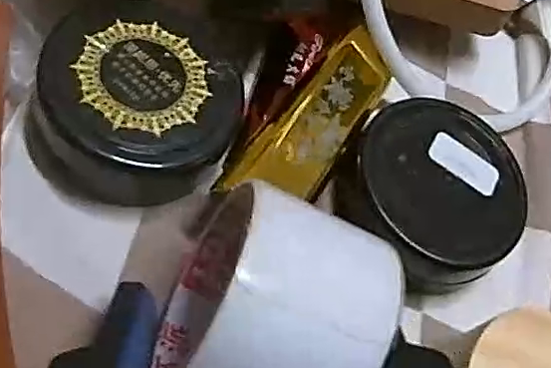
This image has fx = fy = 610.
Edge to edge, how wide is the black round tin at pixel (137, 106)?
1.8 inches.

Which is farther away in this picture, the gold wrapper at pixel (297, 147) or the white tape roll at pixel (286, 304)?
The gold wrapper.

Give an estimate of the distance between the gold wrapper at pixel (297, 147) and the white tape roll at pixel (286, 304).
2.1 inches.

How far does the camera sit from the black round tin at pixel (137, 106)?
5.2 inches.

